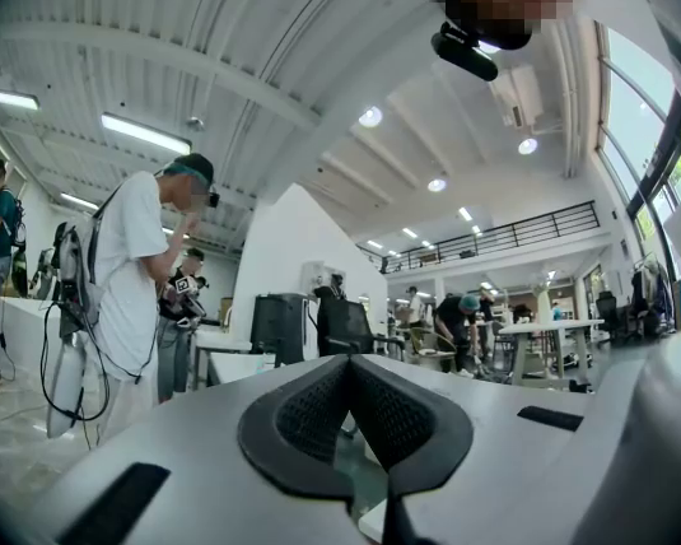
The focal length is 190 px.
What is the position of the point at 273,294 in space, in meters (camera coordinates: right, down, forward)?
(-0.777, 0.262, 2.150)

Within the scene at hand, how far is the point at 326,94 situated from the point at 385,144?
4476 mm

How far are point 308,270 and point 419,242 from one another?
6748mm

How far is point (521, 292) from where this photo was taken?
6251mm

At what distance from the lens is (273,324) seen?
6.742ft

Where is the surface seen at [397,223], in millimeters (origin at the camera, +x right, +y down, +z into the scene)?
(2279, -1939, 7290)

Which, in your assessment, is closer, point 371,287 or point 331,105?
point 331,105

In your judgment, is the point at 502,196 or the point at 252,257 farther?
the point at 502,196

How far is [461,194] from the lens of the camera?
18.235 feet

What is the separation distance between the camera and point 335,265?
4.099m

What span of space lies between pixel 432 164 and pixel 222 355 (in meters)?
7.028

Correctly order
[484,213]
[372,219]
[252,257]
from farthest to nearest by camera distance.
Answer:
1. [372,219]
2. [484,213]
3. [252,257]

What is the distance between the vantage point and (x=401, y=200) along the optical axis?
7.230 meters

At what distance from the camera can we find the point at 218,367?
83.9cm

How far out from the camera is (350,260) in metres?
4.517

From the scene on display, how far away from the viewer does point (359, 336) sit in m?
1.573

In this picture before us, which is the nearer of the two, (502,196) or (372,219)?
(502,196)

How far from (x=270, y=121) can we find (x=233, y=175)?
3.666 ft

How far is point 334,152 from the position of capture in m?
5.292

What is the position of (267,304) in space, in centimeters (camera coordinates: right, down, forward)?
(-84.3, 38.4, 215.4)

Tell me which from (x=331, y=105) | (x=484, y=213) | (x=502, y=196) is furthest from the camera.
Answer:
(x=484, y=213)

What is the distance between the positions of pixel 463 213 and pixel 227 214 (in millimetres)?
7472

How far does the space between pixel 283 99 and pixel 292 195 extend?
7.371ft
